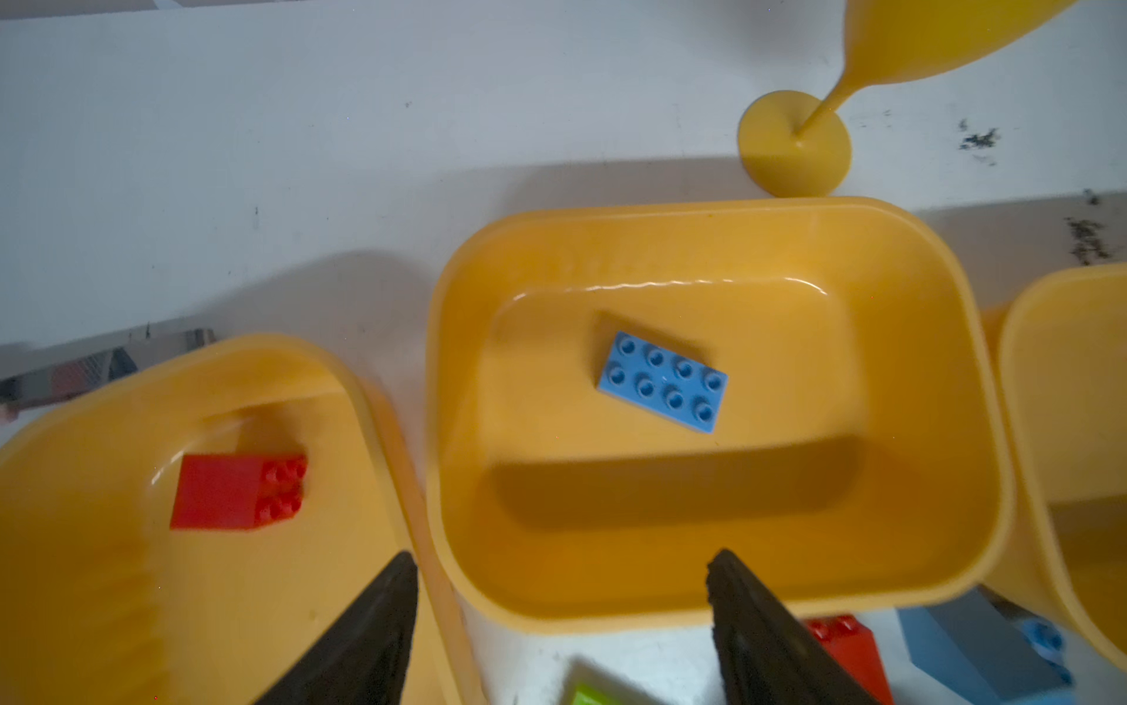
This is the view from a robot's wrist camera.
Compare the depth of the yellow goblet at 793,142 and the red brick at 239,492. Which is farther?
yellow goblet
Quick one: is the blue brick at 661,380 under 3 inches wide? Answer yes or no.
Yes.
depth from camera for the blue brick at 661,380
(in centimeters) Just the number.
21.1
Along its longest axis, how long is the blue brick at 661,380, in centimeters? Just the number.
6.4
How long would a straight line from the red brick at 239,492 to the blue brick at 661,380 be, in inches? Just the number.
8.3
